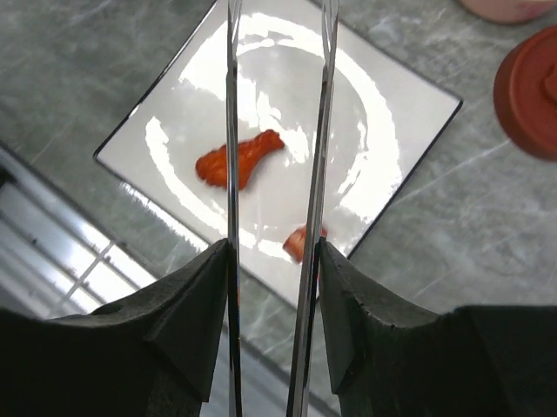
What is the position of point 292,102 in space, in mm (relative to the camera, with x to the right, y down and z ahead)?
(7, -88, 289)

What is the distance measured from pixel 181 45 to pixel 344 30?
142 mm

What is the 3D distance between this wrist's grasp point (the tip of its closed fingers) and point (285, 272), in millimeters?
135

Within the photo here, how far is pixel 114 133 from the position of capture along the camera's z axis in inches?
10.84

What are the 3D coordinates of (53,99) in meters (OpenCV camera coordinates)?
(-0.204, -0.095, 0.299)

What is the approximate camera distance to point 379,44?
11.79 inches

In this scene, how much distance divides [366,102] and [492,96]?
0.115 metres

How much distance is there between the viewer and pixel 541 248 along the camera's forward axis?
11.62 inches

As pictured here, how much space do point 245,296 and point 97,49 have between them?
0.255 metres

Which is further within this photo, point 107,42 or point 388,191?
point 107,42

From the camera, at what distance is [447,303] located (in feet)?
0.966

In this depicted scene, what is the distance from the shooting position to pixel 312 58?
28.8cm

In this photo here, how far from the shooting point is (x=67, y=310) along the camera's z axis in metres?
0.293

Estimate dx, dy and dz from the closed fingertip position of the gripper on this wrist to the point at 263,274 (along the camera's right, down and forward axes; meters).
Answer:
(-0.012, 0.037, 0.131)

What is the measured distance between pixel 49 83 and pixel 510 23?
406 mm

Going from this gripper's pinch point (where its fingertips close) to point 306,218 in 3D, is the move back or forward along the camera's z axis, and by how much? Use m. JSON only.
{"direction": "forward", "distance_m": 0.136}

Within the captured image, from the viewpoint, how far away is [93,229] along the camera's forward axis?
29.6 centimetres

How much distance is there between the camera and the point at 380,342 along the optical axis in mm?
51

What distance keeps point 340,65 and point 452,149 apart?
0.121 metres

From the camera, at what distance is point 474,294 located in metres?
0.295

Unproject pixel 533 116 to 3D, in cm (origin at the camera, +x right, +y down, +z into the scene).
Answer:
(20.6, -7.5, 28.2)

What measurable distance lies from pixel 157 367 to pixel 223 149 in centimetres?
22.0

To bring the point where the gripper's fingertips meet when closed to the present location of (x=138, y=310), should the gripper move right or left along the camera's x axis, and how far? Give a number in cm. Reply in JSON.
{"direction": "left", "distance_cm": 2.7}
